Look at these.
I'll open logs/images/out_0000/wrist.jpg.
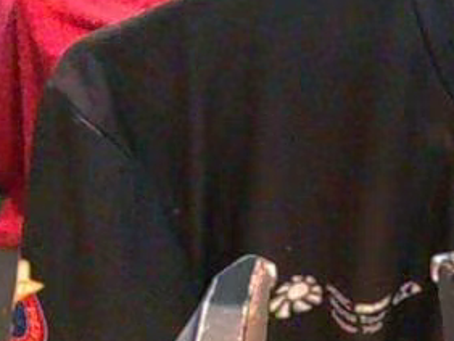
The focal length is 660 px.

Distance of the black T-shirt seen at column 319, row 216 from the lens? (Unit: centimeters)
Roughly 27.9 centimetres.

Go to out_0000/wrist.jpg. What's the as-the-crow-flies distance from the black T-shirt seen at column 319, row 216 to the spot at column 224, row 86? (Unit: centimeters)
Roughly 7.1 centimetres.

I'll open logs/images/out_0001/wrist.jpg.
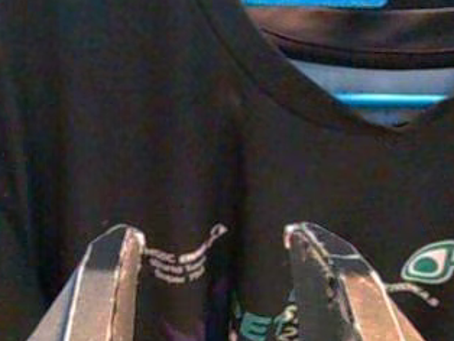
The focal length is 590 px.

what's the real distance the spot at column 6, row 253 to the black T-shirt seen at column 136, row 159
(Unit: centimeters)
Roughly 7.8 centimetres.

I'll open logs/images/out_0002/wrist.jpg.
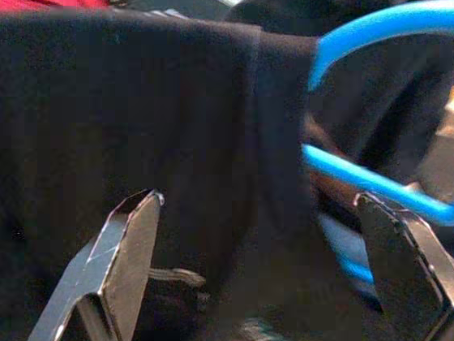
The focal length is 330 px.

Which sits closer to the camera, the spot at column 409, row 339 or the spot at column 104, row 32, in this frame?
The spot at column 409, row 339.

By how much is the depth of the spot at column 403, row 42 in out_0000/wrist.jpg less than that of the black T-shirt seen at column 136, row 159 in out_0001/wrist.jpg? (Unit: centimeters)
4.5 centimetres.

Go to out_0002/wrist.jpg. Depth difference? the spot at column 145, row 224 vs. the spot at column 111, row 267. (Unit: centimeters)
Roughly 2.2 centimetres.

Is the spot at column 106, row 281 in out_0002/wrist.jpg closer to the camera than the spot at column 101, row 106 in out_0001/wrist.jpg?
Yep.

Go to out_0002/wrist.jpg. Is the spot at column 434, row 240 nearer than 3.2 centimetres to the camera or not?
Nope.

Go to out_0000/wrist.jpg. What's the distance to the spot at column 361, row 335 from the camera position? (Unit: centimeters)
Roughly 31.1 centimetres.

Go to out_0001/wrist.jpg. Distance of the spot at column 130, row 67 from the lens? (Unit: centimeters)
Roughly 25.1 centimetres.

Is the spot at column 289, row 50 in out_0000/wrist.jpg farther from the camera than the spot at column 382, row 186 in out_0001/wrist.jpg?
Nope.

